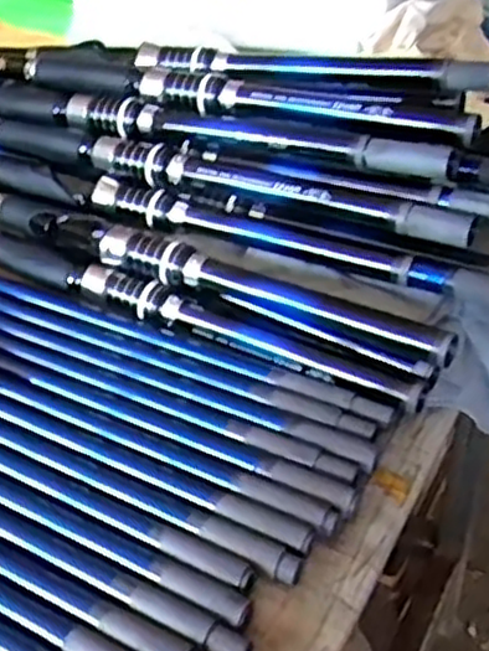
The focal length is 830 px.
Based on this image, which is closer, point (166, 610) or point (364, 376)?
point (166, 610)

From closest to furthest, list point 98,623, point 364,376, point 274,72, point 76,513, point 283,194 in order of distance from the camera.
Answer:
point 98,623 < point 76,513 < point 364,376 < point 283,194 < point 274,72

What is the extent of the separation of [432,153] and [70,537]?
28.8cm

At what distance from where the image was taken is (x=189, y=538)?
15.74 inches

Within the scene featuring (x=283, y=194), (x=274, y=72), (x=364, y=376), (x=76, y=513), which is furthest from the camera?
(x=274, y=72)

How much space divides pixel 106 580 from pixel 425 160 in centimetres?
28.8

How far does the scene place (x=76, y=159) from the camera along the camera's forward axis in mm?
590

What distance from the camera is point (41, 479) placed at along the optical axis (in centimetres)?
43.1

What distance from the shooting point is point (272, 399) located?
472 millimetres

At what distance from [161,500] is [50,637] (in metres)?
0.087

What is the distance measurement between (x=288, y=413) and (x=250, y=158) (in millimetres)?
178

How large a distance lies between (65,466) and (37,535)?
4.4 cm

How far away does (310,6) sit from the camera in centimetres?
71.6

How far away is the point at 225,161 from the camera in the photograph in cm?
56.0

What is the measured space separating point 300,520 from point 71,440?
13.2 cm

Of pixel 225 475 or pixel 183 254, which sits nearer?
pixel 225 475

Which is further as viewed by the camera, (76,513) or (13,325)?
(13,325)

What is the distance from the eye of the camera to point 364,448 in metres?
0.440

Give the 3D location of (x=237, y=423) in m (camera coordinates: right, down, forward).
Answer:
(-0.004, 0.053, 0.458)

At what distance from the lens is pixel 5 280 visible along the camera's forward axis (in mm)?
572

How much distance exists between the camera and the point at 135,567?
389 mm

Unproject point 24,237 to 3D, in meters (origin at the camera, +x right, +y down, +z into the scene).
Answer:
(-0.159, -0.064, 0.588)

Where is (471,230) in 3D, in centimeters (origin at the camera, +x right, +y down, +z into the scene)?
(12.3, -5.3, 46.8)
